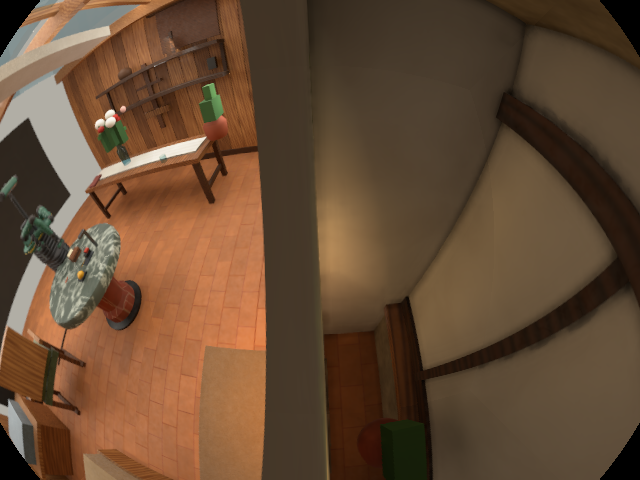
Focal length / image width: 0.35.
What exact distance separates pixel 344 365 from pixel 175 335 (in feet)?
5.35

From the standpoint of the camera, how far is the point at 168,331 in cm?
174.4

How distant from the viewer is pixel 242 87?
281.2 cm

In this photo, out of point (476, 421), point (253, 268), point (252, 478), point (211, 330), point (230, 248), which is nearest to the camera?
point (476, 421)

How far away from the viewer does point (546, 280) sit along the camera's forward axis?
1.024 feet

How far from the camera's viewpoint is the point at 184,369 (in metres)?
1.52

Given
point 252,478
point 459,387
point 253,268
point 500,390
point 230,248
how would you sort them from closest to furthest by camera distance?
point 500,390, point 459,387, point 252,478, point 253,268, point 230,248

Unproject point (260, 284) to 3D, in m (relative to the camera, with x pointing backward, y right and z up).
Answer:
(-2.101, -0.585, -0.438)

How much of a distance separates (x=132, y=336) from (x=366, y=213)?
2663 millimetres

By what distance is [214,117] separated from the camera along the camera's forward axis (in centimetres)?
225.1

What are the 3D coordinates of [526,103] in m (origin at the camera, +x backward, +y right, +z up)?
(-0.294, 0.501, 0.331)

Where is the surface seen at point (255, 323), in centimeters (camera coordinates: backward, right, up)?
(-184.9, -58.2, -75.3)

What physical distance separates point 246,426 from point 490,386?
171.8 centimetres

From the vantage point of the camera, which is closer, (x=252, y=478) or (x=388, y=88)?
(x=388, y=88)

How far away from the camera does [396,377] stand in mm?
1026

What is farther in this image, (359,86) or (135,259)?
(135,259)

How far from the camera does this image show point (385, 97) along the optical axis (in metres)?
0.40

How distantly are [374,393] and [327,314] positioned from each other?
0.83 m

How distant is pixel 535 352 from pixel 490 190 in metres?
0.47

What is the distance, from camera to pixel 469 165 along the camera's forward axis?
0.53m

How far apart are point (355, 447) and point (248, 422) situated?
85.9 centimetres

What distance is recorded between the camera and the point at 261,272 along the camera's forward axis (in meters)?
2.19

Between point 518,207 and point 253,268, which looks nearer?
point 518,207
